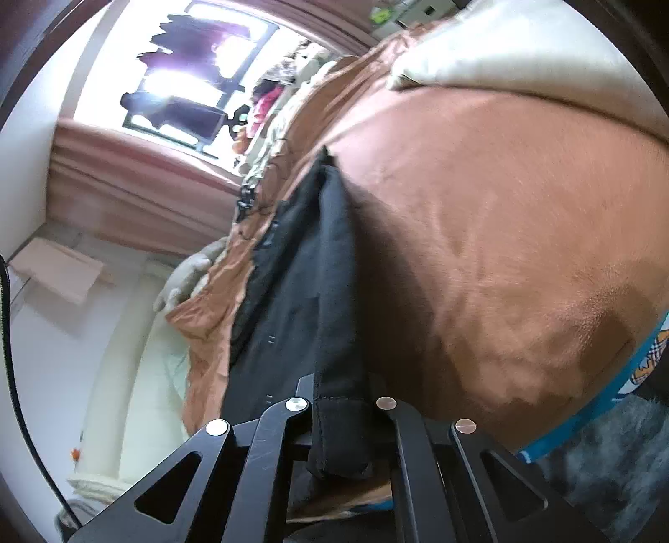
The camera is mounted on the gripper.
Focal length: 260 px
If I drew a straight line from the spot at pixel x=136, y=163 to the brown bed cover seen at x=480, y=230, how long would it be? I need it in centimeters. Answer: About 199.3 centimeters.
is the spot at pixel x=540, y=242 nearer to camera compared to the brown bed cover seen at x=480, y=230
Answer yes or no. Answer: Yes
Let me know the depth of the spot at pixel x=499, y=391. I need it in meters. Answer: Maybe 0.099 meters.
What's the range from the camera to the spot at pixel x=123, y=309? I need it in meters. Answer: It's 1.379 meters away.
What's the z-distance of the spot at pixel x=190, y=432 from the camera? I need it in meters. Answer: That's 0.920 meters.
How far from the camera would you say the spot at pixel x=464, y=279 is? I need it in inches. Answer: Looks like 5.5 inches.
